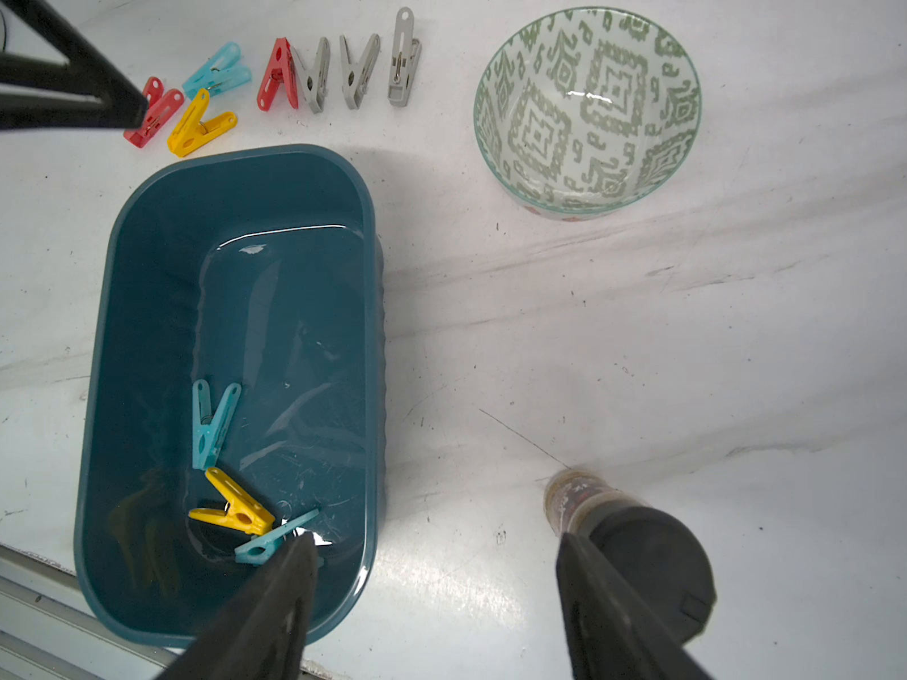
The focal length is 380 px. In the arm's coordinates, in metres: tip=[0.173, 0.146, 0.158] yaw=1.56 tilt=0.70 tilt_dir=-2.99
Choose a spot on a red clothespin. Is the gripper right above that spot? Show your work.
Red clothespin: at (165, 105)
Going straight down, the gripper lands at: (472, 482)
Error right in the image ≈ -0.254 m
Error up in the image ≈ 0.278 m
Image right, in the arm's axes = (cos(yaw), sin(yaw)) = (cos(1.56), sin(1.56)) = (0.011, 1.000)
Image up, in the arm's axes = (-sin(yaw), cos(yaw)) = (-1.000, 0.011)
Move = error right · image right + error up · image up = -0.254 · (0.011, 1.000) + 0.278 · (-1.000, 0.011) = (-0.281, -0.251) m
Target = tip + move = (0.173, 0.146) + (-0.281, -0.251) = (-0.108, -0.105) m
Length of the move = √((-0.281)² + (-0.251)²) = 0.377 m
Lined up (within 0.02 m)? 0.377 ≥ 0.02, so no
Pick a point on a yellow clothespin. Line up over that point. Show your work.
Yellow clothespin: at (244, 515)
Going straight down, the gripper lands at: (472, 482)
Error right in the image ≈ -0.146 m
Error up in the image ≈ -0.022 m
Image right, in the arm's axes = (cos(yaw), sin(yaw)) = (cos(1.56), sin(1.56)) = (0.011, 1.000)
Image up, in the arm's axes = (-sin(yaw), cos(yaw)) = (-1.000, 0.011)
Move = error right · image right + error up · image up = -0.146 · (0.011, 1.000) + (-0.022) · (-1.000, 0.011) = (0.020, -0.146) m
Target = tip + move = (0.173, 0.146) + (0.020, -0.146) = (0.193, 0.000) m
Length of the move = √(0.020² + (-0.146)²) = 0.147 m
Already lined up (within 0.02 m)? 0.147 ≥ 0.02, so no
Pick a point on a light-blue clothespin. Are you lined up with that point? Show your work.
Light-blue clothespin: at (221, 74)
Going straight down, the gripper lands at: (472, 482)
Error right in the image ≈ -0.203 m
Error up in the image ≈ 0.298 m
Image right, in the arm's axes = (cos(yaw), sin(yaw)) = (cos(1.56), sin(1.56)) = (0.011, 1.000)
Image up, in the arm's axes = (-sin(yaw), cos(yaw)) = (-1.000, 0.011)
Move = error right · image right + error up · image up = -0.203 · (0.011, 1.000) + 0.298 · (-1.000, 0.011) = (-0.300, -0.200) m
Target = tip + move = (0.173, 0.146) + (-0.300, -0.200) = (-0.127, -0.054) m
Length of the move = √((-0.300)² + (-0.200)²) = 0.361 m
Lined up (within 0.02 m)? 0.361 ≥ 0.02, so no
